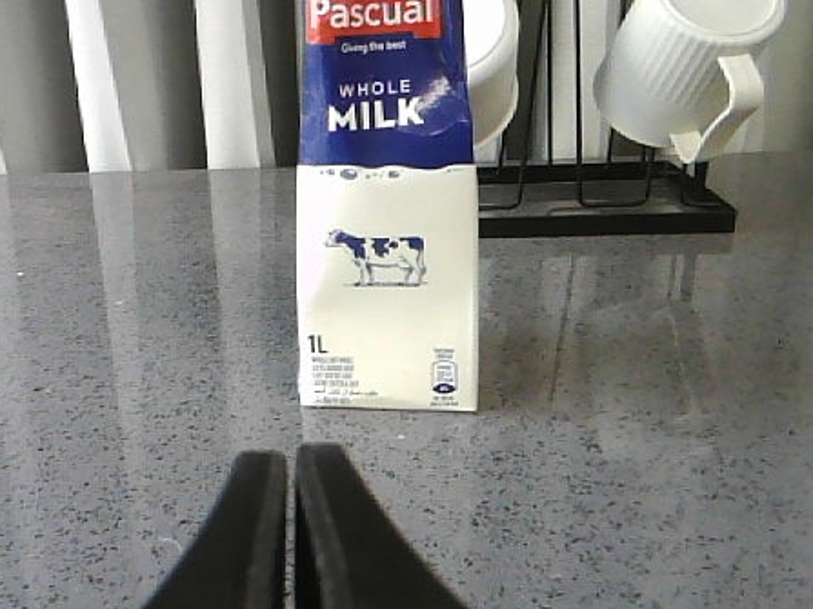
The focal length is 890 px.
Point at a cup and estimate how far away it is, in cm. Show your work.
Position in the image: (677, 82)
Edges: (627, 15), (762, 83)
Size in the image = √((762 - 627)² + (83 - 15)²) = 151 px
True size ≈ 8.6 cm
Distance = focal length · true size / size in the image = 890 · 8.6 / 151 = 50.7 cm
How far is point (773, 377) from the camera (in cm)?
39.3
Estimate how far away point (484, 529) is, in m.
0.305
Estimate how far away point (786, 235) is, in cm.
55.7
